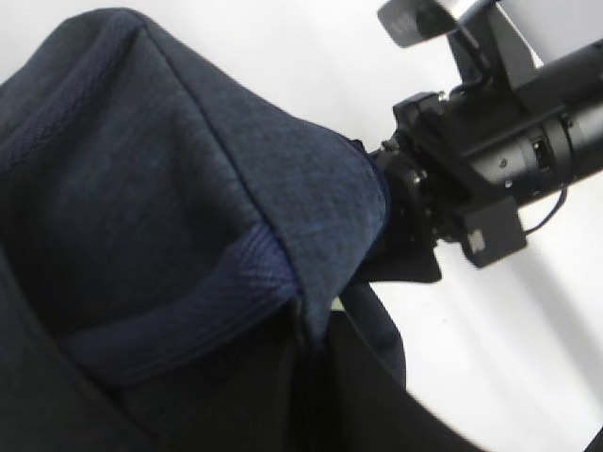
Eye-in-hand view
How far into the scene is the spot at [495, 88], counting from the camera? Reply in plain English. Maybe 23.6 cm.
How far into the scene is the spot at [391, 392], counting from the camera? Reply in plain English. Maybe 8.0 cm.
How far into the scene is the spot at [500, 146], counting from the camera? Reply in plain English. Maybe 22.1 cm.
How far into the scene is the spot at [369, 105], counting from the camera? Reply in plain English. Maybe 47.8 cm.
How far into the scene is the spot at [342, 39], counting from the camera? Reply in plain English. Maybe 50.7 cm.
